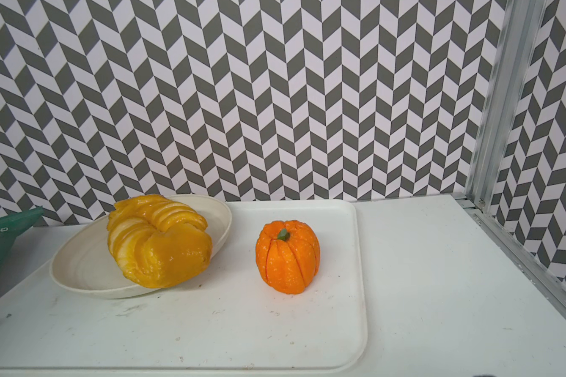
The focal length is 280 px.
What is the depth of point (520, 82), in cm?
38.5
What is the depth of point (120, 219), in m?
0.351
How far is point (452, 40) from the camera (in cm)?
39.2
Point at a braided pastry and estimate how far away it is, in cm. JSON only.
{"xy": [158, 241], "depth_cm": 27.3}
